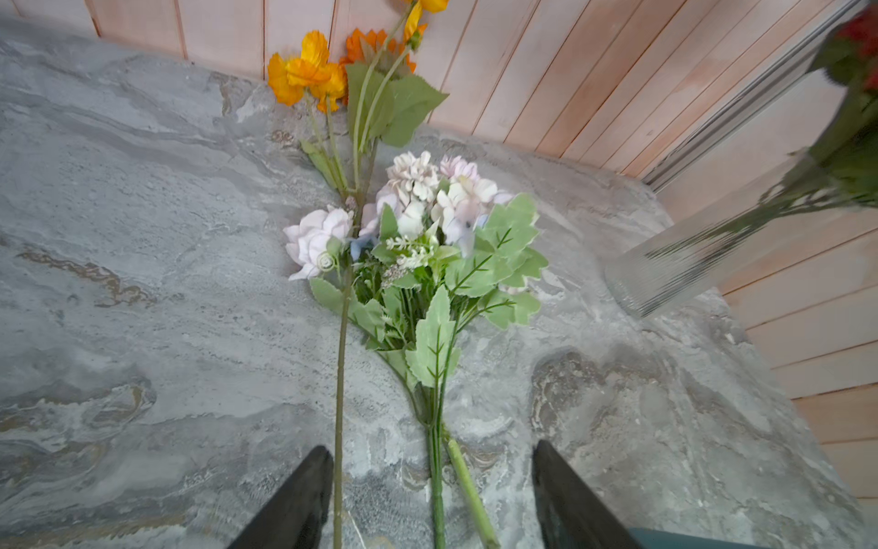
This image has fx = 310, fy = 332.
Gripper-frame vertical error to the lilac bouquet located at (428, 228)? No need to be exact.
up 2 centimetres

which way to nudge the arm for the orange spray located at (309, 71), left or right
left

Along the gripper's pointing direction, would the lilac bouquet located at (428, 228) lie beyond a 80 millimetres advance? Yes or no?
yes

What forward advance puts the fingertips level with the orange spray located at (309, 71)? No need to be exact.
27 centimetres

